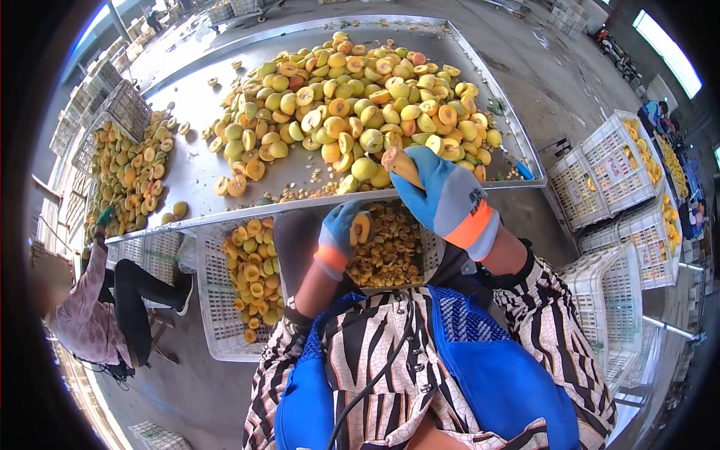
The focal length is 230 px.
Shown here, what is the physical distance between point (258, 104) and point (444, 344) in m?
0.785

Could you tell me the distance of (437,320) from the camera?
0.291 meters

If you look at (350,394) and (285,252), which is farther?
(285,252)

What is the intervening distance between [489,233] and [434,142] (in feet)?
1.150

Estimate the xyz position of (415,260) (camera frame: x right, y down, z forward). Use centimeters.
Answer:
(15.3, 13.8, 94.5)

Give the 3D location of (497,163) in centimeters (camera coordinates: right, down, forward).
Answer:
(38.4, -20.6, 65.5)

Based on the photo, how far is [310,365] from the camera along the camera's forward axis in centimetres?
23.6

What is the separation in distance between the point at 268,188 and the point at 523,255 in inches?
24.73

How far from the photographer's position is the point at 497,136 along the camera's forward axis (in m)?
0.638

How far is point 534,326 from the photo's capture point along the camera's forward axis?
0.813ft

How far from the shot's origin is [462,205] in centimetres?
23.1

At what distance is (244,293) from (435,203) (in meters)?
0.872

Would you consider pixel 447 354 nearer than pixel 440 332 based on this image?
Yes

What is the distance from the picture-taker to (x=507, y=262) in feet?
0.853

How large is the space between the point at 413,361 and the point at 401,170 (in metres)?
0.217

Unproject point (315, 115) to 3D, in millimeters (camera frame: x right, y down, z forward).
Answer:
(-168, -297, 548)

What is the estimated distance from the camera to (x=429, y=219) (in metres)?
0.251

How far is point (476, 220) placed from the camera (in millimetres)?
238

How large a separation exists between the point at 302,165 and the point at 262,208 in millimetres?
176

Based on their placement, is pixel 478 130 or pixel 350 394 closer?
pixel 350 394

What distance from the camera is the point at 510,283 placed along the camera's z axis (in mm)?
277

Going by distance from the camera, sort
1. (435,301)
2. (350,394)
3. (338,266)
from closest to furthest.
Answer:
(350,394)
(435,301)
(338,266)

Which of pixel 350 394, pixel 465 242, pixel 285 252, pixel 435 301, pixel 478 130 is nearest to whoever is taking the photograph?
pixel 350 394
